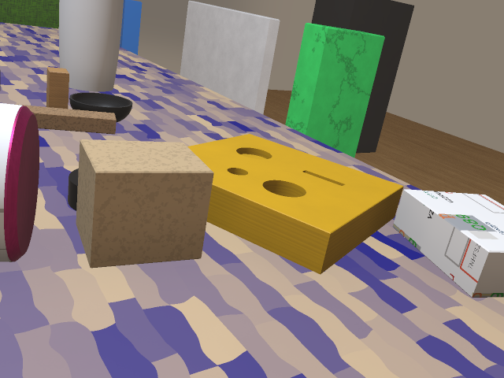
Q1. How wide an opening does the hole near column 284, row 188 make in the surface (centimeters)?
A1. 3

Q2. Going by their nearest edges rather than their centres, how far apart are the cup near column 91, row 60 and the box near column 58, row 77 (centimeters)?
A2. 14

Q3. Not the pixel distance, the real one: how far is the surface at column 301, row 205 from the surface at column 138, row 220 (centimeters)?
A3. 12

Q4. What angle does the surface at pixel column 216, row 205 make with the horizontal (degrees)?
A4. 90

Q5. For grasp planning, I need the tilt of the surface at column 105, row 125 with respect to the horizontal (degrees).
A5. 90

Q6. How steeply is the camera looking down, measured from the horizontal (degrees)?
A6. 20

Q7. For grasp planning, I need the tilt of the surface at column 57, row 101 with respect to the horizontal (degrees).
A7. 90

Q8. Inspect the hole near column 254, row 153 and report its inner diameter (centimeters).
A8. 3

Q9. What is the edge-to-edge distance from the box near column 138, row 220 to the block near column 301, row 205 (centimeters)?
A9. 2

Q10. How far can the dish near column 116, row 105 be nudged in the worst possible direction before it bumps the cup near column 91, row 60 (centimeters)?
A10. 10

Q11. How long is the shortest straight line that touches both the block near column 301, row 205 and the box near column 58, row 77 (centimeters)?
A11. 19

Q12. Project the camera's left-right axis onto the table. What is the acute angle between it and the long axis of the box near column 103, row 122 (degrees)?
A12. 18

